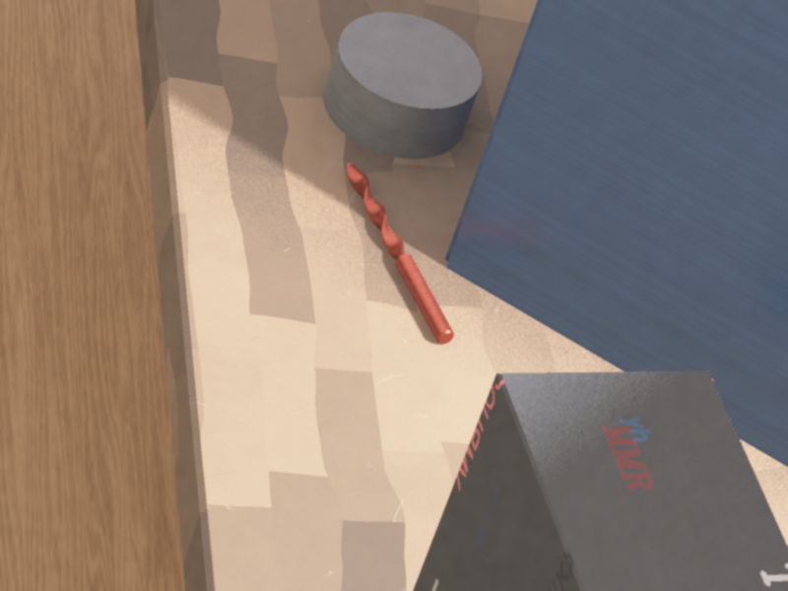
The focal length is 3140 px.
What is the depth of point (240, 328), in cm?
106.8
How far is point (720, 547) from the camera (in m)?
0.762
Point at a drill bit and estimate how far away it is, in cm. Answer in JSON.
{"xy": [402, 259], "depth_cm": 110.6}
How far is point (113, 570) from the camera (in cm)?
179.9
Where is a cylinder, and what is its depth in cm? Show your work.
Pixel: (402, 85)
Edge pixels: (332, 62), (471, 108)
Apparent size = √((471 - 332)² + (108 - 62)²) = 146 px
True size ≈ 5.4 cm
Distance from the camera = focal length × true size / apparent size = 3140 × 5.4 / 146 = 116.1 cm
